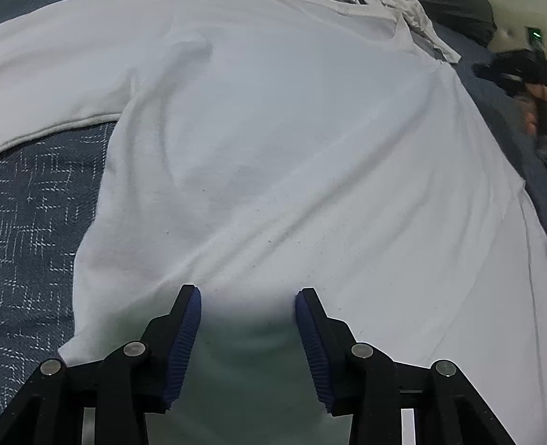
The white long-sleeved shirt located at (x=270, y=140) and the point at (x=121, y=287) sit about 10.9 cm from each other.
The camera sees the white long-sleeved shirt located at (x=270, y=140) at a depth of 15.9 cm.
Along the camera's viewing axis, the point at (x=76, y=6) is 16.3 cm out.
